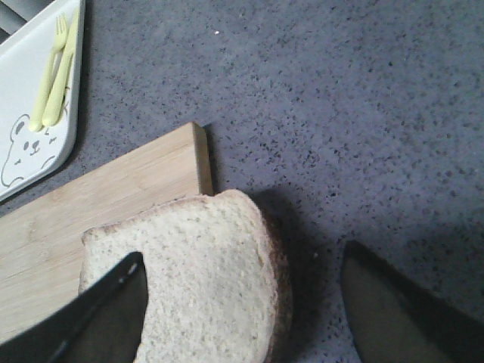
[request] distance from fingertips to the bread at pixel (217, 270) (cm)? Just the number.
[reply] 7.8
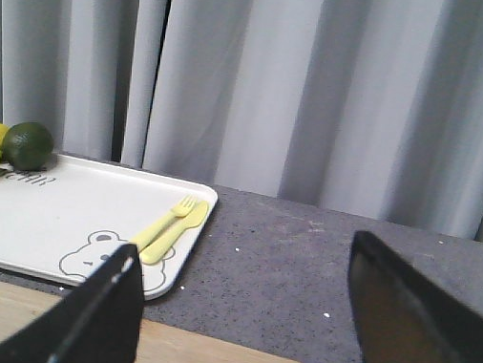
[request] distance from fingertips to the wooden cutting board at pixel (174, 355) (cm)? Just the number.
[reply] 31.2
